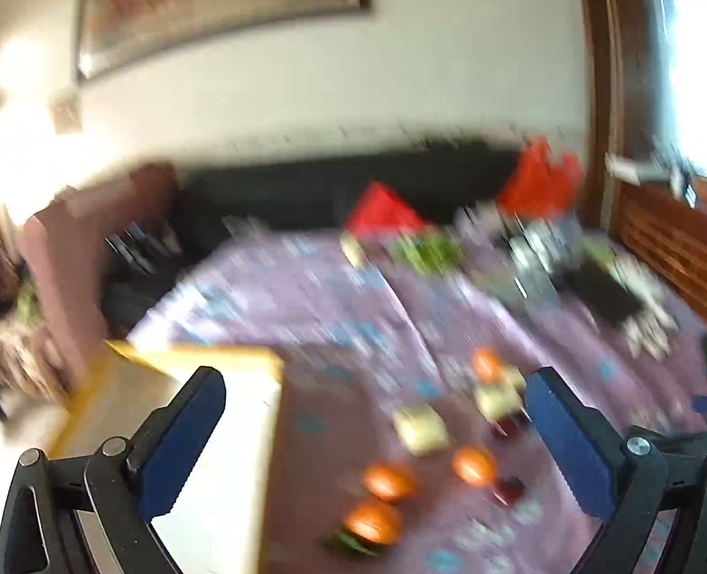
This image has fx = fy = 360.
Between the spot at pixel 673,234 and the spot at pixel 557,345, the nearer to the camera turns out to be the spot at pixel 557,345.
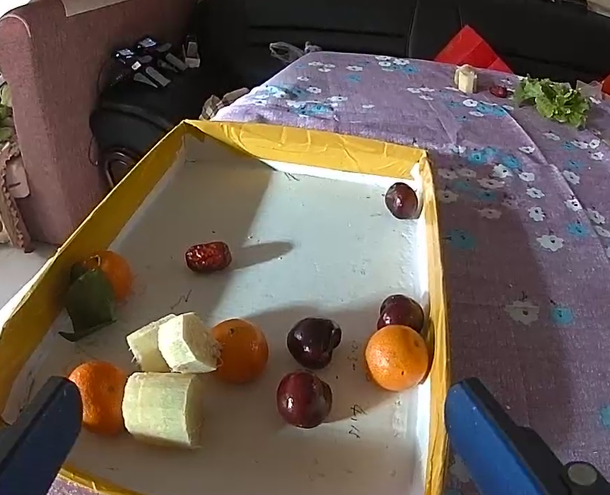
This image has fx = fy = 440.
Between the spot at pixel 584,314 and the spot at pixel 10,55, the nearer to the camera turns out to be the spot at pixel 584,314.
